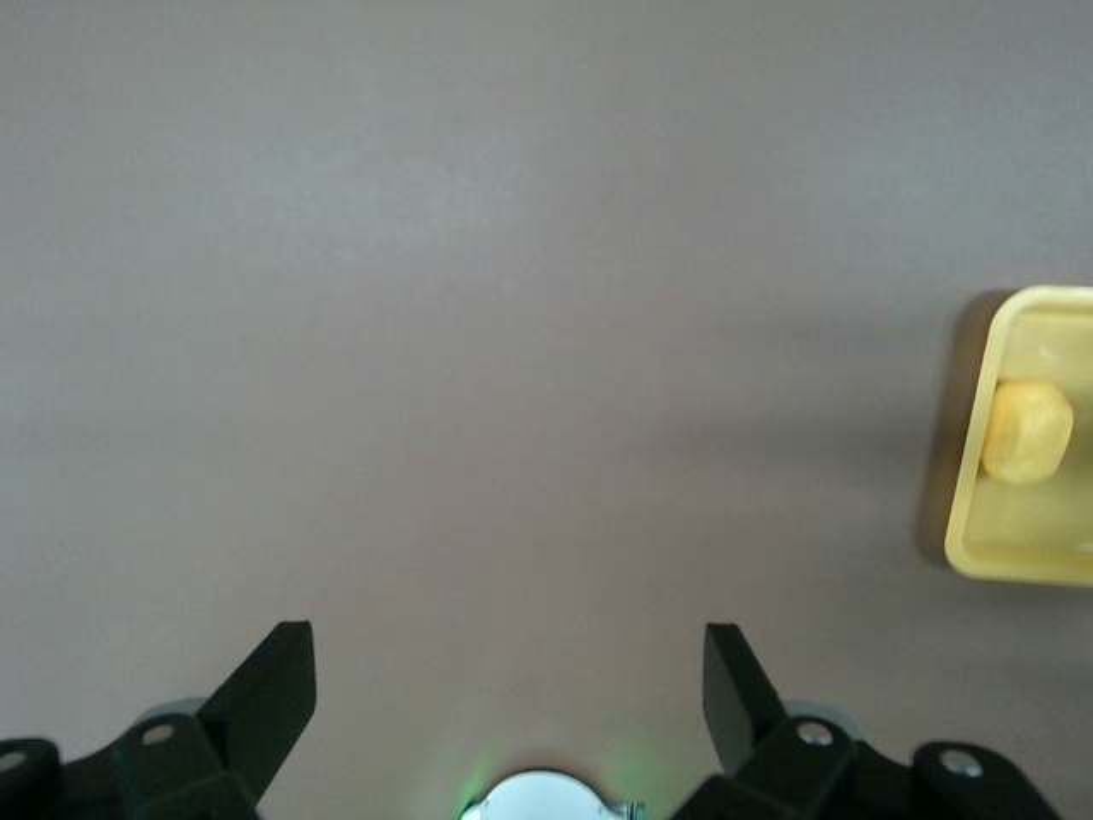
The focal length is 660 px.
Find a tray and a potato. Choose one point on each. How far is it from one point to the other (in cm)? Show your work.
Tray: at (1027, 562), depth ≈ 60.1 cm
Potato: at (1030, 429), depth ≈ 54.6 cm
Gap in the image plane ≈ 12.9 cm
Depth gap = 60.1 - 54.6 = 5.5 cm
Total distance = √(gap in the image plane² + depth gap²) = √(12.9² + 5.5²) = 14.0 cm
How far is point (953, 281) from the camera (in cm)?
56.3
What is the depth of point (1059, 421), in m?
0.543
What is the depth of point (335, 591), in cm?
68.7
